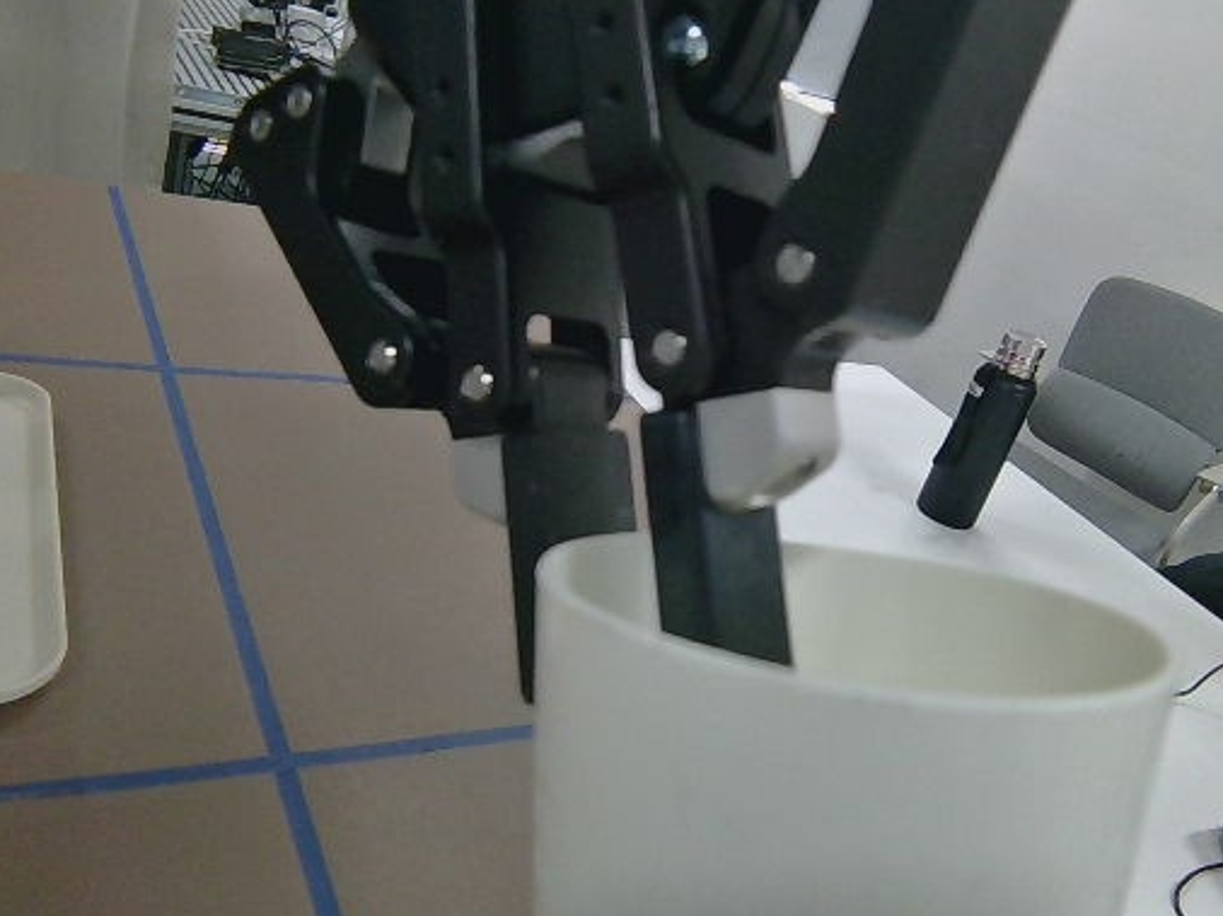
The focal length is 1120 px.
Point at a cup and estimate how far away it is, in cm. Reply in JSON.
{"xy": [883, 825], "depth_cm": 11.7}
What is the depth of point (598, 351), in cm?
18.3
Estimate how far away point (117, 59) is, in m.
1.545
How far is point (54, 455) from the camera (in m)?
0.674
